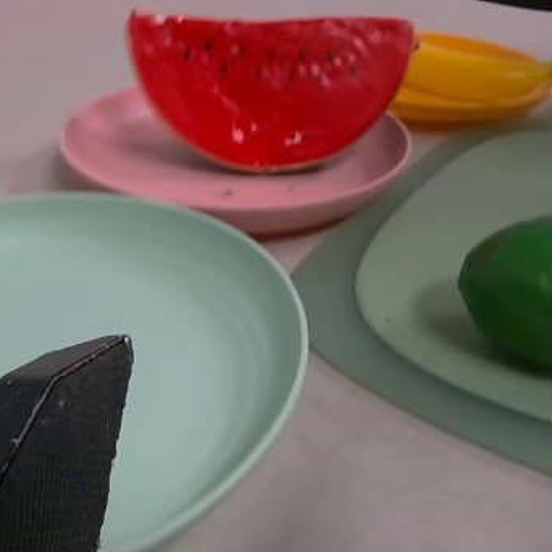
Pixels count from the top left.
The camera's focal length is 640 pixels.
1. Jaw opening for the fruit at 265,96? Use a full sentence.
The fruit at 265,96 is roughly 7.8 centimetres across.
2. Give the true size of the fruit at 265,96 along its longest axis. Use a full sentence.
The span of the fruit at 265,96 along its longest direction is 13.3 centimetres.
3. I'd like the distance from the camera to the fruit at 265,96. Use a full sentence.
Measured from the camera, the fruit at 265,96 is 34.0 centimetres away.
